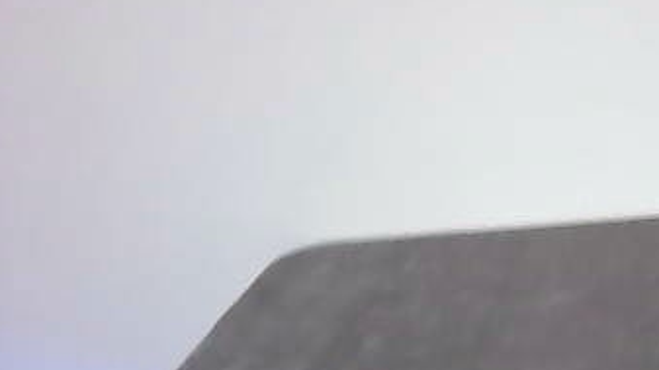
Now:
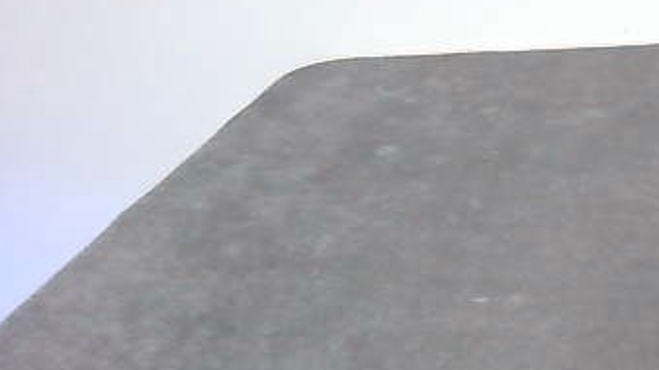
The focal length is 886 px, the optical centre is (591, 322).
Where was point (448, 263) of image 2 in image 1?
out of view
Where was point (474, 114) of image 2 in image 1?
[450, 300]
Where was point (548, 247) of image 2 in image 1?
out of view
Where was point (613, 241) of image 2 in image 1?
out of view
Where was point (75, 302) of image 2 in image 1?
out of view
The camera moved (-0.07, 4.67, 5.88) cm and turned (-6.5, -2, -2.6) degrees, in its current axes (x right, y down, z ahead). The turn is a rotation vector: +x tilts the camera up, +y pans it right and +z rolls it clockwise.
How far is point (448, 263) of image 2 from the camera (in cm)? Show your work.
Same point in image 1: out of view, so can't triangulate
Depth by eye ≈ 43.8 cm
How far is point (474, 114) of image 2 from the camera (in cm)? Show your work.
Same point in image 1: (450, 300)
Lens distortion: small
Without the rotation = (450, 300) rotated by (6.5, 2, 2.6) degrees = (484, 193)
Shift in y = 193 − 114 = 79 px
Pixels from centre = 193 − 322 = -129 px
Depth = (focal length × move down − pixels from centre × move ahead) ÷ shift = (886 × 4.67 − (-129) × 5.88) ÷ 79 = (4137.62 − (-758.52)) ÷ 79 = 4896.14 ÷ 79 = 62.0 cm
